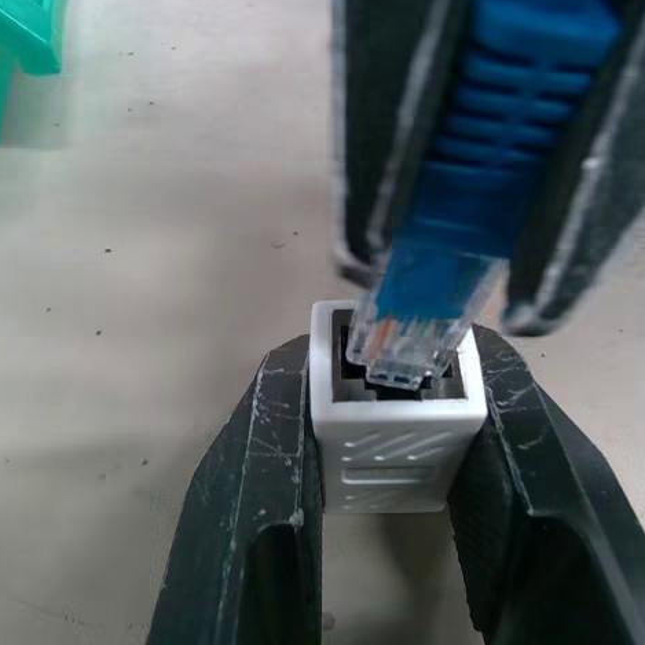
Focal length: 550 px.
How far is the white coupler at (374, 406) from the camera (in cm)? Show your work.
Physical size ≈ 2.3 cm
Endpoints: (307, 406), (487, 406)
Size in the image = 487 - 307 = 180 px
Depth = focal length × physical size / size in the image = 550 × 2.3 / 180 = 7.0 cm
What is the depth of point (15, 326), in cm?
10.8
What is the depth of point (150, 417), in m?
0.10
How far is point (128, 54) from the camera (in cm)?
16.9
